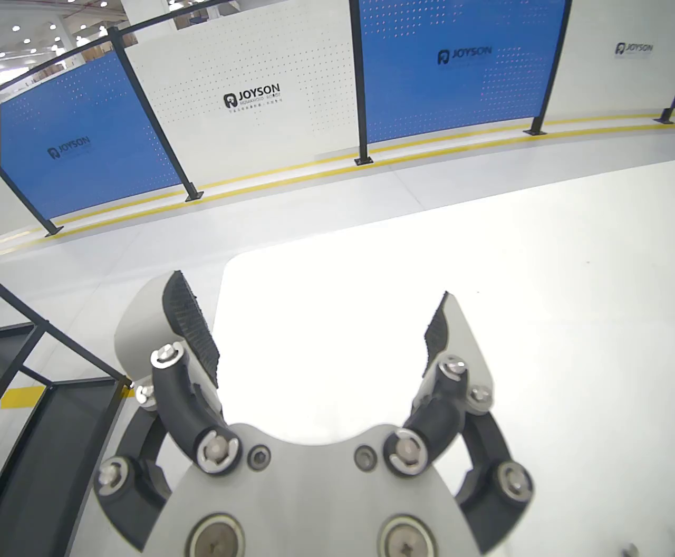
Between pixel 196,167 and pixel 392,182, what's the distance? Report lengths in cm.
Straight line: 159 centimetres.
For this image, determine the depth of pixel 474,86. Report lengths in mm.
Around 1727 millimetres.
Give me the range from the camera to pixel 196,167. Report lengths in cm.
About 206 centimetres from the camera.
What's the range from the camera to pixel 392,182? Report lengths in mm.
1784 millimetres, roughly.
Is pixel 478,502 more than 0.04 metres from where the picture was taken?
Yes.
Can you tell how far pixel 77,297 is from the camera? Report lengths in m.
About 1.60 metres.
